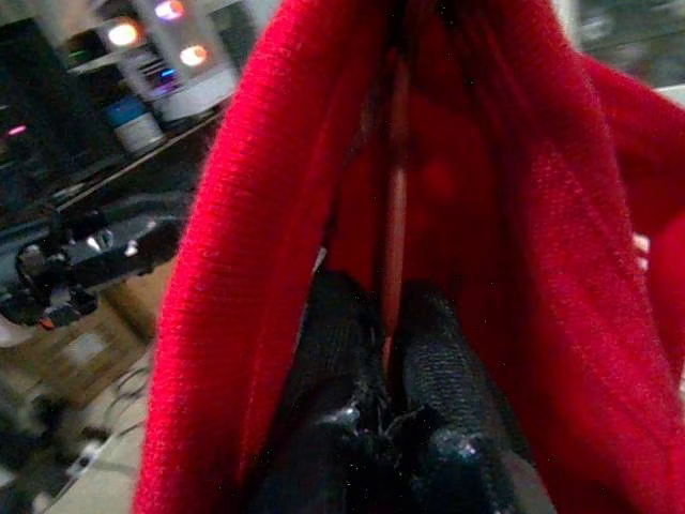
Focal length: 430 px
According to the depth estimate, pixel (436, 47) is 8.4 centimeters from the camera.
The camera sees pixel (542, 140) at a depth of 7.6 centimeters.
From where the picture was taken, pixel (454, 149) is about 10.1 centimeters away.
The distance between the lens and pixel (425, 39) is 8.4 centimeters.
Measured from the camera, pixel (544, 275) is 8.1 centimeters away.
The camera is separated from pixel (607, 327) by 7.7 centimeters.
